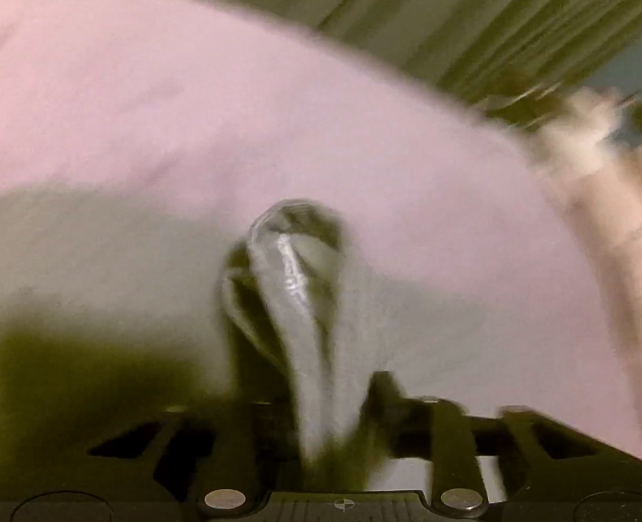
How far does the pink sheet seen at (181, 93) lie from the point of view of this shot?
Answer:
8.2 inches
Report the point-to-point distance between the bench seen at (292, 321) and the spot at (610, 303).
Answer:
I'd need a view that shows the bench, and this one doesn't.
